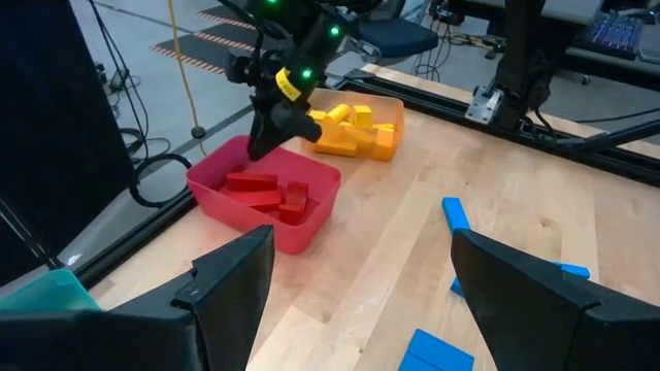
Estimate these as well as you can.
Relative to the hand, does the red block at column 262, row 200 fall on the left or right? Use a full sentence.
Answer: In the photo, the red block at column 262, row 200 is found to the left of the gripper.
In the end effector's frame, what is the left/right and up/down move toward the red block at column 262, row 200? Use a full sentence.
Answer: The sideways and vertical offset from the gripper's axis to the red block at column 262, row 200 is 4.4 inches left and 4.9 inches down.
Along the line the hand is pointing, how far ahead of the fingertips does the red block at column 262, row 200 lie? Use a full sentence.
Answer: Along where the gripper points, the separation between its tips and the red block at column 262, row 200 is 13.9 inches.
